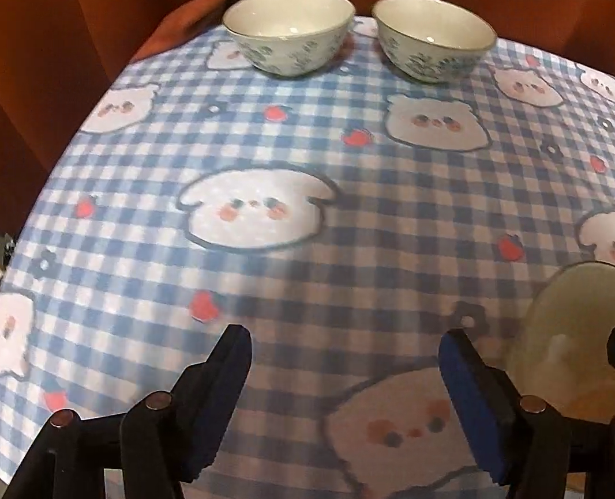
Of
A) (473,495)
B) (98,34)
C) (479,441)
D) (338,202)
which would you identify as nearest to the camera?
(479,441)

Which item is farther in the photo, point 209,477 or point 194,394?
point 209,477

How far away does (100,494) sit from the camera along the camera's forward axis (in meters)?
0.06

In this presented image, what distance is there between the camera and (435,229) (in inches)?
9.71

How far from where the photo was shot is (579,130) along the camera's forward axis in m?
0.30

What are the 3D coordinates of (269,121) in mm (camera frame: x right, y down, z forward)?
(-36, -114, 304)

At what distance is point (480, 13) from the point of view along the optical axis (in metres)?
0.36

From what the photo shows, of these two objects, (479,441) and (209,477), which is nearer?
(479,441)

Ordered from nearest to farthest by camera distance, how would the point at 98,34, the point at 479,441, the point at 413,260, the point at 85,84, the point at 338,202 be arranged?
1. the point at 479,441
2. the point at 413,260
3. the point at 338,202
4. the point at 98,34
5. the point at 85,84

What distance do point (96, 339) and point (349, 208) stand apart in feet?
0.69

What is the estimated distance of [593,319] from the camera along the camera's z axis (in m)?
0.15

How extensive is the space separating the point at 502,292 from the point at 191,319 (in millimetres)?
213

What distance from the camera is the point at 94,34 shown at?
14.45 inches

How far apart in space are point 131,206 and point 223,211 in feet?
0.27

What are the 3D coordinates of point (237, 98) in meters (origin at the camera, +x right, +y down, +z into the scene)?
(-0.071, -0.147, 0.323)

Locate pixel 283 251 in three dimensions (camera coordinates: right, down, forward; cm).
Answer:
(-1.6, 0.1, 24.3)

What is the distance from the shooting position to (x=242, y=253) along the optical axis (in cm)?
24.3

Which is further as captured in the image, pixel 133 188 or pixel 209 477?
pixel 133 188

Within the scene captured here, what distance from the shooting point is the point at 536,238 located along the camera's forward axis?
0.24m

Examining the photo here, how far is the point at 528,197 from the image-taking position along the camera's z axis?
258mm

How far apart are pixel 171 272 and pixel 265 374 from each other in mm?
98

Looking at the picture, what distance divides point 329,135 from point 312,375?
0.20 metres

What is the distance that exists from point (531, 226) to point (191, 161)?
288 mm
